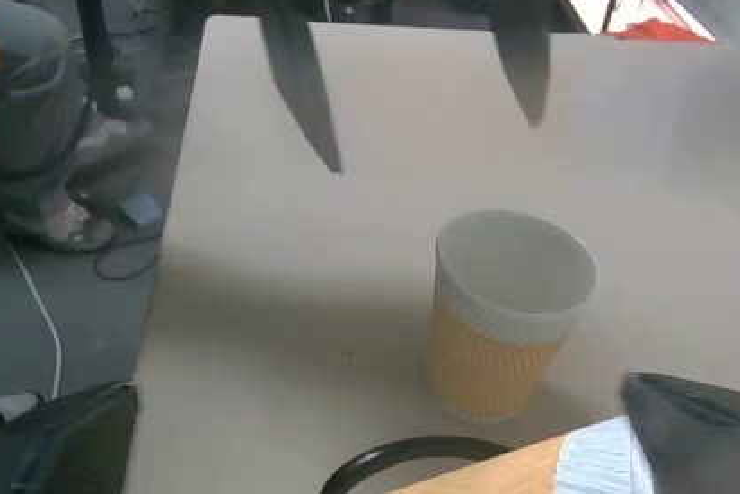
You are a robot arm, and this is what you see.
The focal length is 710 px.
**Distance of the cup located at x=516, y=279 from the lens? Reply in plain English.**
Relative to the camera, the cup located at x=516, y=279 sits at a depth of 13.1 inches.

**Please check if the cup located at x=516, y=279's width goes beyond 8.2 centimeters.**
No

